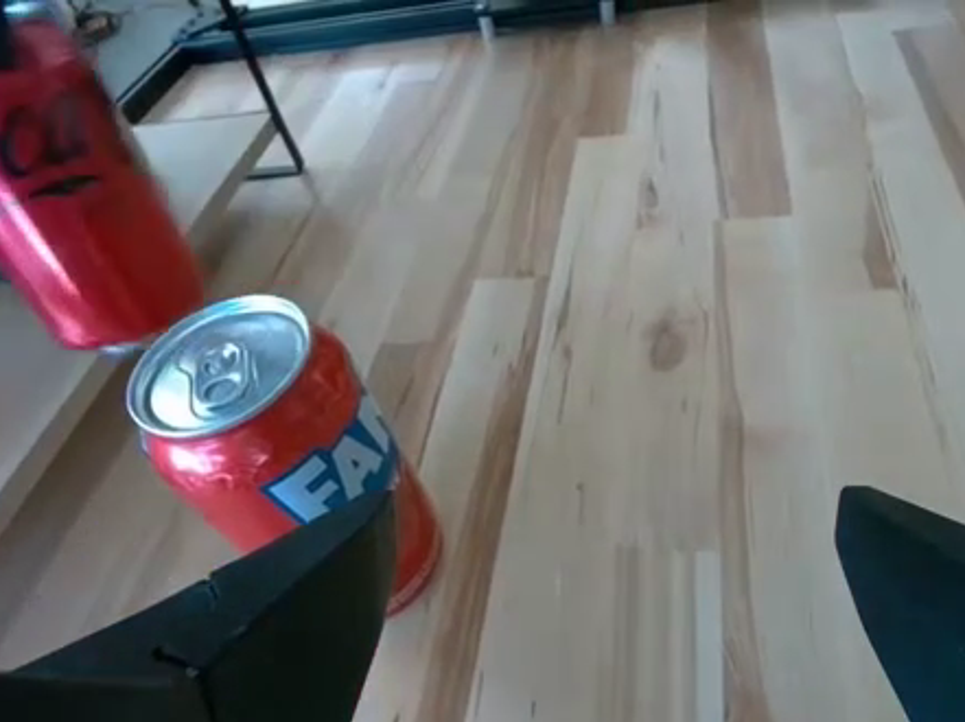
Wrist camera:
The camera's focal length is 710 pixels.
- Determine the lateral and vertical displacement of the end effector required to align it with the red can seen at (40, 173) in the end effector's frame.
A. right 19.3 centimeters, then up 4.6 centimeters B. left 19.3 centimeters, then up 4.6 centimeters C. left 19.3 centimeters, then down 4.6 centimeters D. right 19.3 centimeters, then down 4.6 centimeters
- B
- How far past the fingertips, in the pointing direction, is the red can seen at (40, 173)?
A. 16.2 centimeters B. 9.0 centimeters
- A
